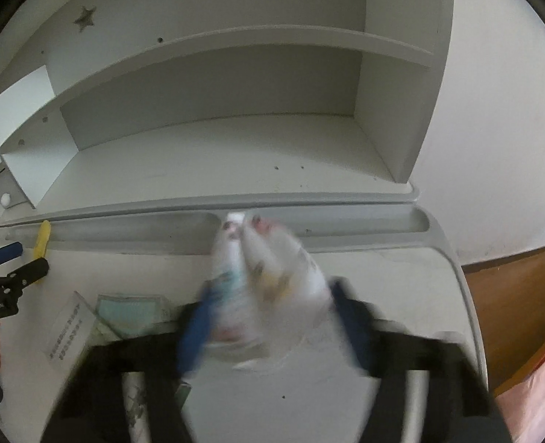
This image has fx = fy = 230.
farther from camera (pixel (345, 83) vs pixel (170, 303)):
Pixel (345, 83).
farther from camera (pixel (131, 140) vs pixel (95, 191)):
Pixel (131, 140).
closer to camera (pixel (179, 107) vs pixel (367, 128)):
Pixel (367, 128).
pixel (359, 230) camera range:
5.4 inches.
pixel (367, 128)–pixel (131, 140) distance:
11.9 inches.
